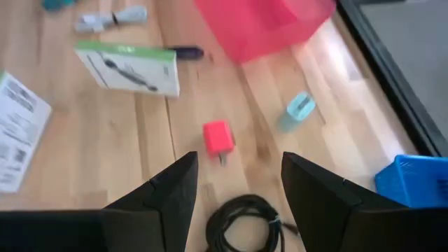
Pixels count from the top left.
Should the camera swing left or right to carry the pale teal cube at x=299, y=106 away from the centre of the view?
left
Suppose the planner mirrors the frame horizontally. Which side, left or right, holds the pale teal cube at x=299, y=106?
left
